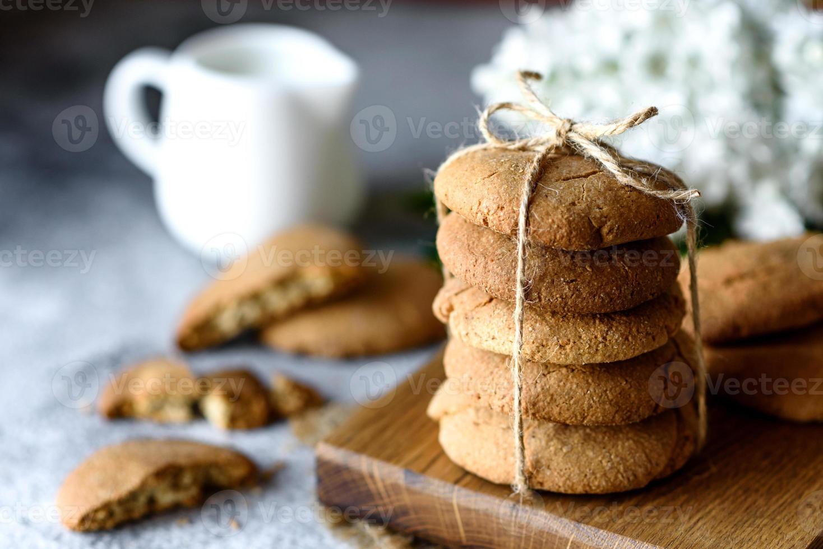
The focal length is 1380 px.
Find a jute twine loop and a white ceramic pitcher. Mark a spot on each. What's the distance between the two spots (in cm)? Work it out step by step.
Jute twine loop: pixel (611, 163), depth ≈ 36.0 cm
White ceramic pitcher: pixel (239, 130), depth ≈ 53.0 cm
Offset across the image ≈ 12.1 cm
Depth offset = 53.0 - 36.0 = 17.0 cm
Distance = sqrt(offset across the image^2 + depth offset^2) = sqrt(12.1^2 + 17.0^2) = 20.9 cm
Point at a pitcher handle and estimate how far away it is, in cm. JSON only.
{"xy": [134, 105], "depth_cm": 57.4}
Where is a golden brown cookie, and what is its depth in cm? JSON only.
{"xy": [565, 447], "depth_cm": 38.0}
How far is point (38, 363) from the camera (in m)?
0.490
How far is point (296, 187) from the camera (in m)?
0.548
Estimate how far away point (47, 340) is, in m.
0.505
